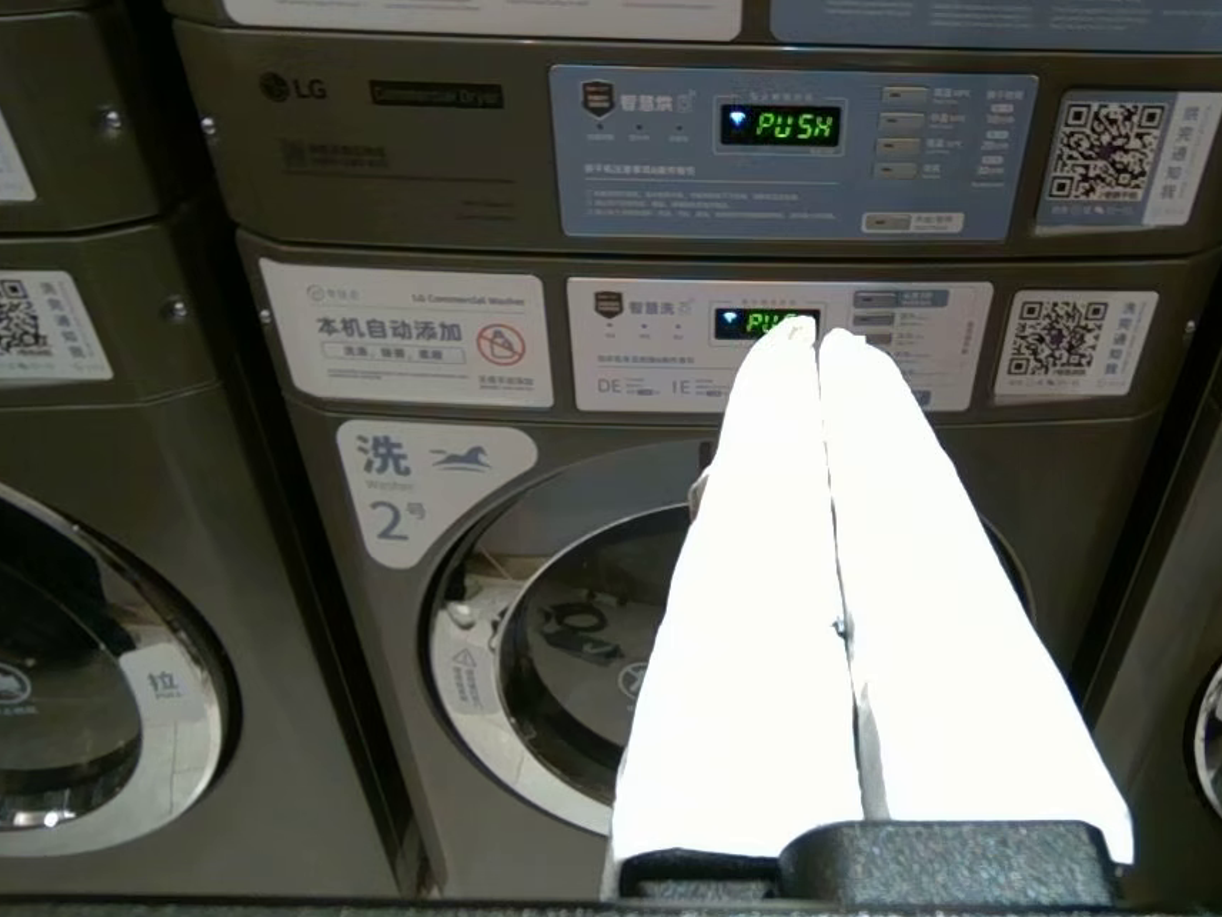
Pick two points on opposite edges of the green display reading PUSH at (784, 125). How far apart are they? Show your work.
Actual size ≈ 7.0 cm
Endpoints: (720, 125), (840, 125)
Apparent size = 840 - 720 = 120 px
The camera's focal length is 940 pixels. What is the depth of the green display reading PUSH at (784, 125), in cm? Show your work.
Distance = focal length · actual size / apparent size = 940 · 7.0 / 120 = 54.8 cm
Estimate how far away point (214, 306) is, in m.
0.68
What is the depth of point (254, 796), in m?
0.97
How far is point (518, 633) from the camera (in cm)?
83.0
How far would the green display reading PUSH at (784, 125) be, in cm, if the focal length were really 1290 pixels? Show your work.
Distance = focal length · actual size / apparent size = 1290 · 7.0 / 120 = 75.2 cm
